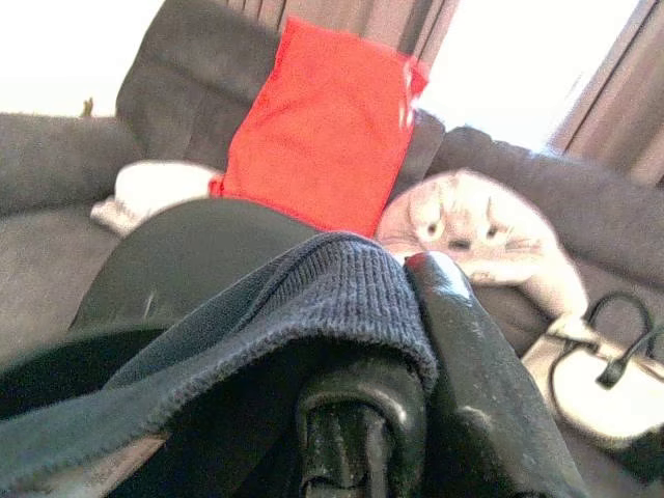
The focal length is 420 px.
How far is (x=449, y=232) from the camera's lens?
87.7 cm

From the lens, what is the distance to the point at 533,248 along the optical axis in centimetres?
87.0

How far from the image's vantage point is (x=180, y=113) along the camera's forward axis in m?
1.085

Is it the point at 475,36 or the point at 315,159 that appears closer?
the point at 315,159

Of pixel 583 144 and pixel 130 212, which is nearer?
pixel 130 212

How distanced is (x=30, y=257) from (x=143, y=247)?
405 millimetres

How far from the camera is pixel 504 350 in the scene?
0.215 ft

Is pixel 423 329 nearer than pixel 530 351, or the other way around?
pixel 423 329

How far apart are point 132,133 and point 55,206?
310 millimetres

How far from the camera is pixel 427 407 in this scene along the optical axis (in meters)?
0.059

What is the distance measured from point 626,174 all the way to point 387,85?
678 millimetres

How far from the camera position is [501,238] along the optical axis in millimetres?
858

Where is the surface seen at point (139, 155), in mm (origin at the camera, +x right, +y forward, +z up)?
(-494, 1064, 226)

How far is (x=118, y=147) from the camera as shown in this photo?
101.2 centimetres

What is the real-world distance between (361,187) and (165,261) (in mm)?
563

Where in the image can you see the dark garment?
[271,312]

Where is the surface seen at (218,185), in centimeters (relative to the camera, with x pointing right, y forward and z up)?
(-23.2, 84.5, 11.8)

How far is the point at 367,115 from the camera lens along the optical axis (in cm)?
96.0
